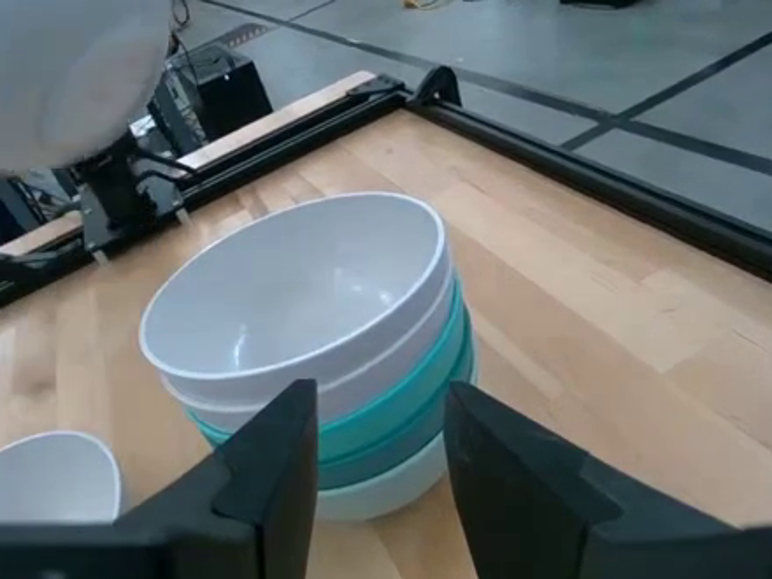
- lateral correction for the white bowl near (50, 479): Left
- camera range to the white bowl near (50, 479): 354 mm
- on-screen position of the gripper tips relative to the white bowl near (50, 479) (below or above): Above
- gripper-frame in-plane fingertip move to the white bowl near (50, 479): Left: 192 mm, down: 166 mm
